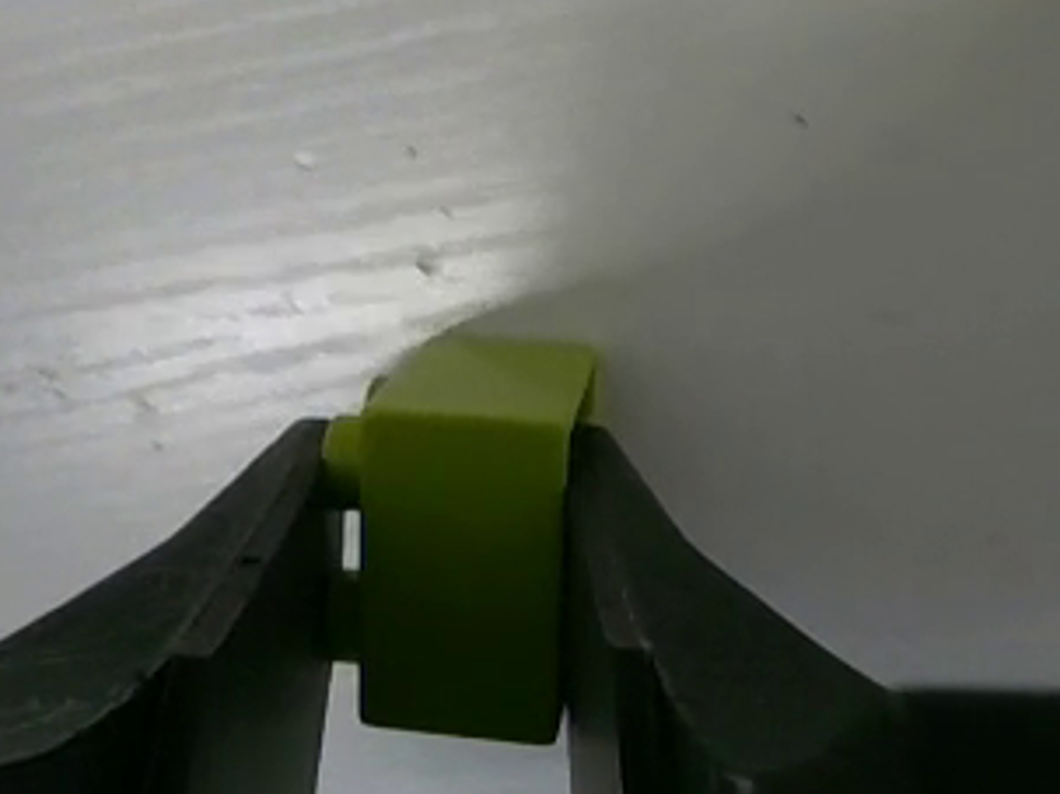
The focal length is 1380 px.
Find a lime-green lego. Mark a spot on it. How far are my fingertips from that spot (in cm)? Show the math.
Where the fingertips would meet: pixel (449, 457), depth ≈ 14.9 cm
Lime-green lego: pixel (453, 463), depth ≈ 12.2 cm
Ahead = object depth − fingertip depth = 12.2 − 14.9 = -2.7 cm
Right of the fingertips ≈ 0.1 cm
Down from the fingertips ≈ -0.3 cm
Straight-line distance = √(ahead² + right² + down²) = √((-2.7)² + 0.1² + (-0.3)²) = 2.7 cm
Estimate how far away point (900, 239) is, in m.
0.140
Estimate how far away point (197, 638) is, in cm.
8.6
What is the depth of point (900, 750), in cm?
3.3
